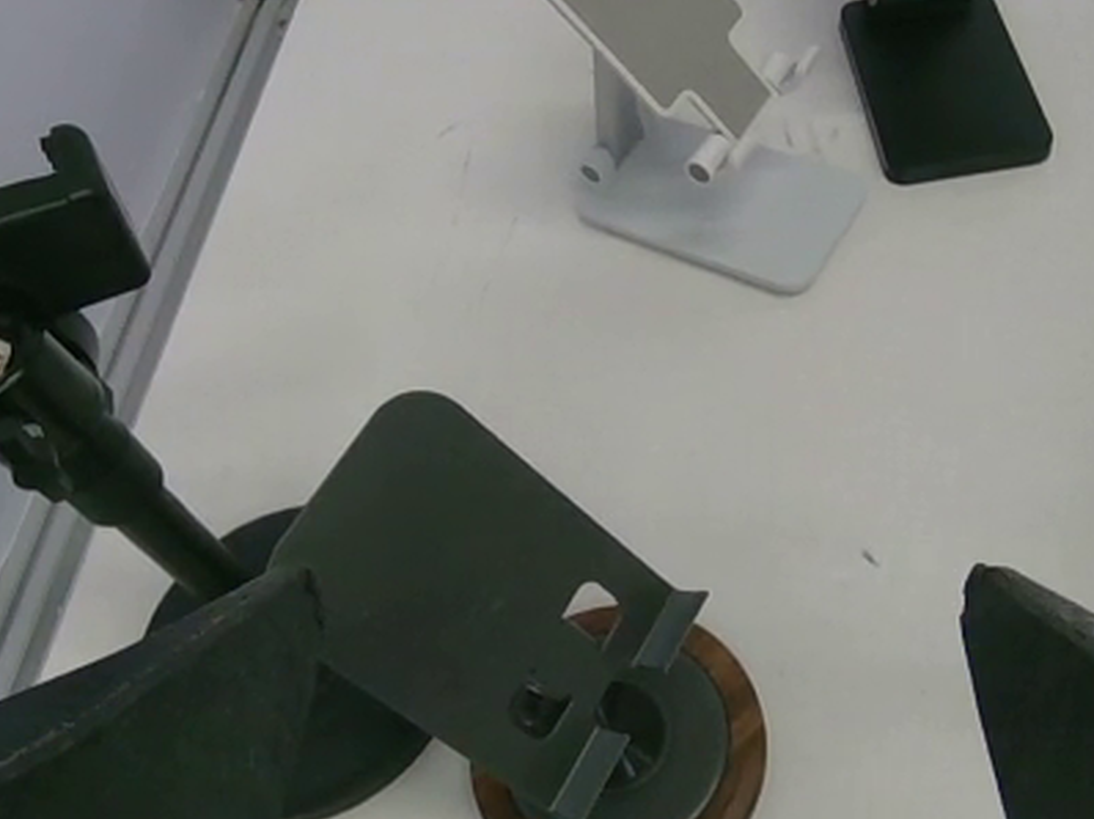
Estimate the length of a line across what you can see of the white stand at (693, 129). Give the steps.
Physical size ≈ 14.6 cm
Opposite edges: (551, 0), (832, 255)
Size in pixels = √((832 - 551)² + (255 - 0)²) = 379 px
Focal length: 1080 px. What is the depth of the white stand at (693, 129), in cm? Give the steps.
Depth = focal length × physical size / size in pixels = 1080 × 14.6 / 379 = 41.6 cm
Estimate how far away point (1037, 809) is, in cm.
12.1
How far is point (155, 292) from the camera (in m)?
0.505
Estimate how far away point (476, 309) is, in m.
0.446
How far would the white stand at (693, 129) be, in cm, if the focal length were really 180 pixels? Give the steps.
Depth = focal length × physical size / size in pixels = 180 × 14.6 / 379 = 6.9 cm
